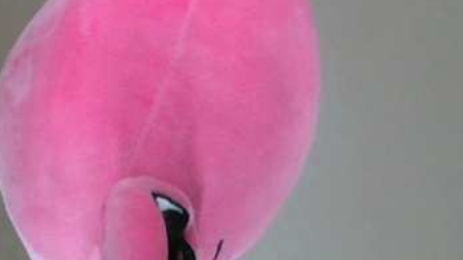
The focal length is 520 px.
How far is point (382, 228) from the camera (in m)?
0.448
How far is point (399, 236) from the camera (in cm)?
45.0
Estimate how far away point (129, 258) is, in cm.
14.2
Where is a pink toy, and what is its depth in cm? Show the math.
Position in the image: (161, 78)
Opposite edges: (4, 65), (263, 229)
Apparent size = √((263 - 4)² + (229 - 65)²) = 307 px
Physical size ≈ 11.8 cm
Depth = focal length · physical size / apparent size = 520 · 11.8 / 307 = 20.0 cm
